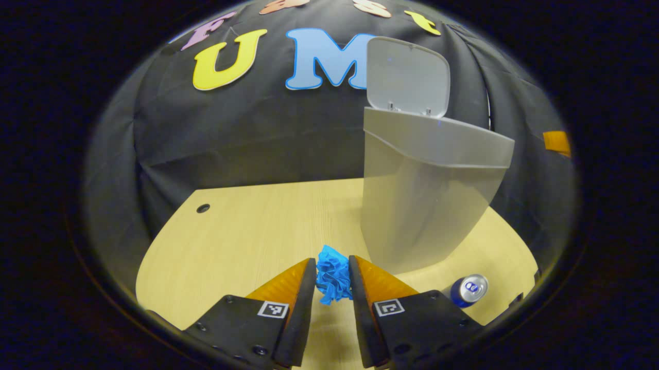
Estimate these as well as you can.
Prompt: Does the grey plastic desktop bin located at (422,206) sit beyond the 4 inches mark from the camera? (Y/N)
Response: Y.

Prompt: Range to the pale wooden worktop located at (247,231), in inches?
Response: 14.8 inches.

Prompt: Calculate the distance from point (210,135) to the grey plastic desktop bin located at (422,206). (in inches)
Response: 25.6 inches.

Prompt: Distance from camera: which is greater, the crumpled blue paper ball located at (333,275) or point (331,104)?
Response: Point (331,104).

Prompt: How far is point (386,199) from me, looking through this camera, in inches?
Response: 8.0 inches.

